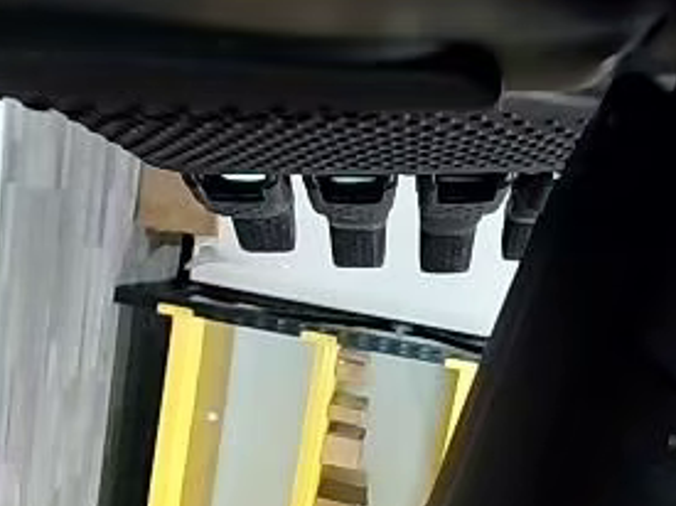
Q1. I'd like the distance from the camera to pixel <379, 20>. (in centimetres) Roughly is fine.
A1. 5 cm

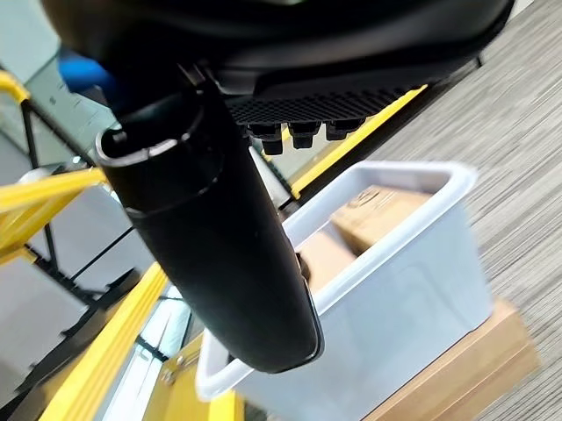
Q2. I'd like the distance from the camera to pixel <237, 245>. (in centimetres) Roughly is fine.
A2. 6 cm

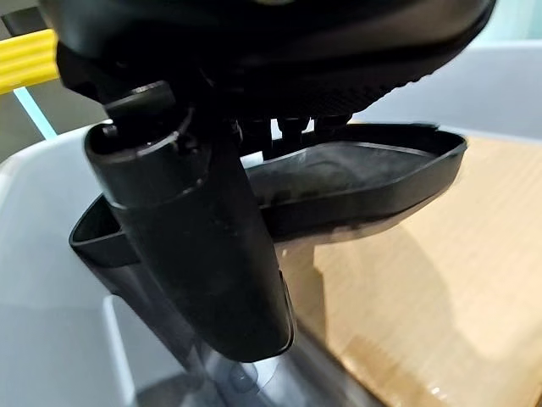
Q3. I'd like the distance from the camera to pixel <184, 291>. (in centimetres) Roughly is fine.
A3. 7 cm

